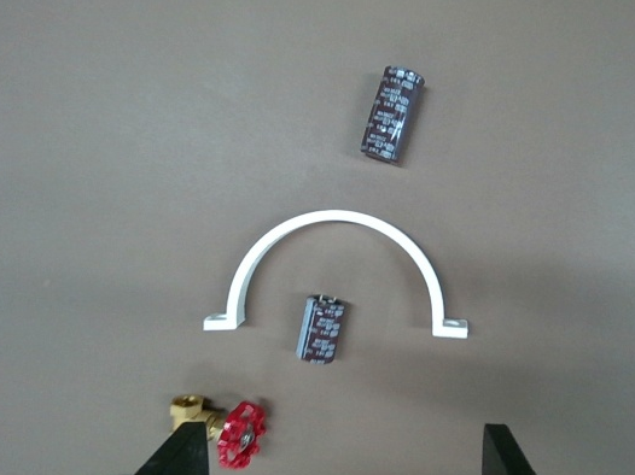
> Turning the photo 90 degrees so its left edge becomes the bottom, would the white curved clamp be above or below the gripper?
above
> From the middle of the image, which direction, right or left, should a sideways sweep go so that it reaches the border having never met the white curved clamp?
left
